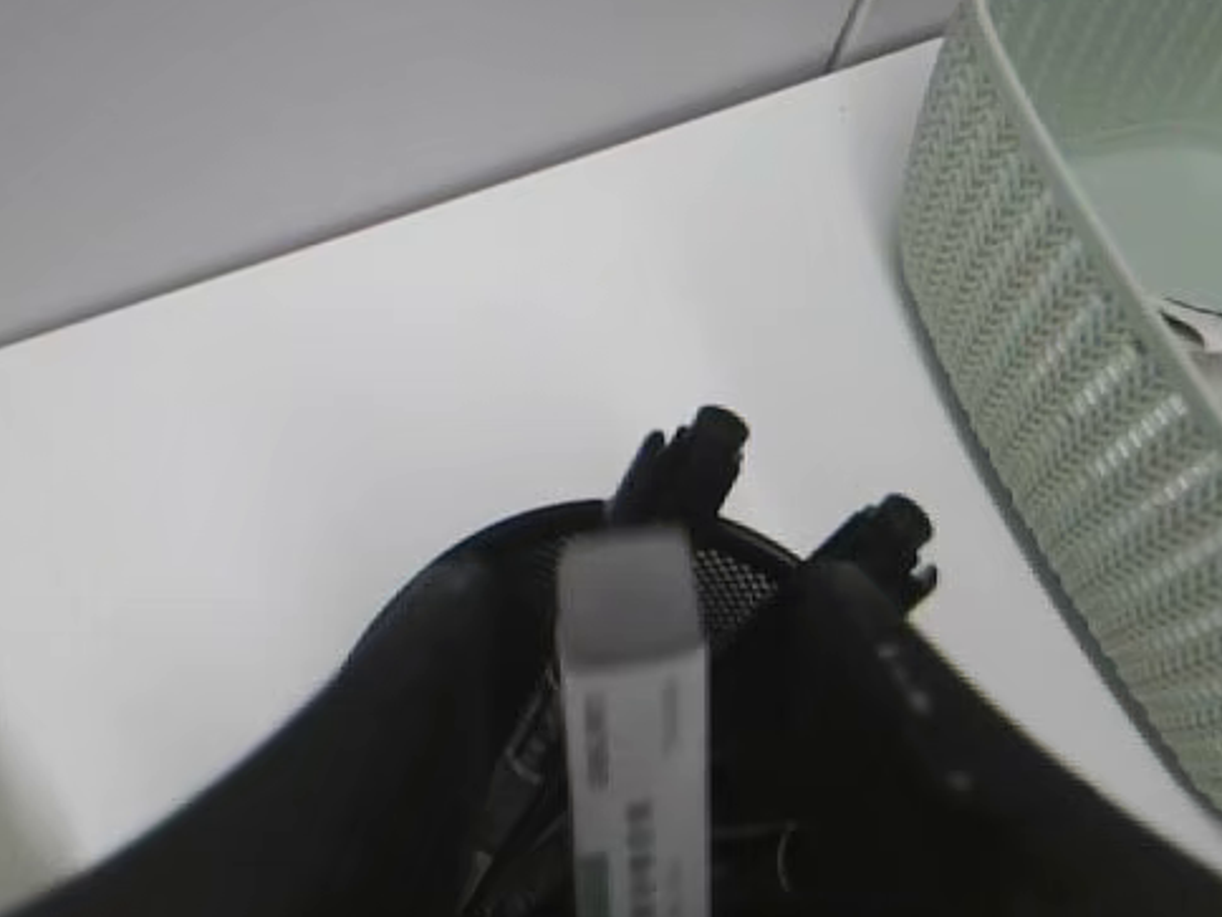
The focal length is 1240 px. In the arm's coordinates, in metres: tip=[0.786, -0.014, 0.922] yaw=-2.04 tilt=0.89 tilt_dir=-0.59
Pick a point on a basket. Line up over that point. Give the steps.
Basket: pixel (1180, 112)
Spot straight below the gripper: (571, 763)
Gap right in the picture ≈ 0.177 m
Gap up in the picture ≈ 0.194 m
Picture right, in the arm's axes = (cos(yaw), sin(yaw)) = (cos(-2.04), sin(-2.04)) = (-0.452, -0.892)
Picture up, in the arm's axes = (-sin(yaw), cos(yaw)) = (0.892, -0.452)
Move = gap right × picture right + gap up × picture up = 0.177 × (-0.452, -0.892) + 0.194 × (0.892, -0.452) = (0.093, -0.246) m
New position = tip + move = (0.786, -0.014) + (0.093, -0.246) = (0.879, -0.260) m
Length of the move = √(0.093² + (-0.246)²) = 0.263 m
Already lined up (within 0.02 m)? 0.263 ≥ 0.02, so no
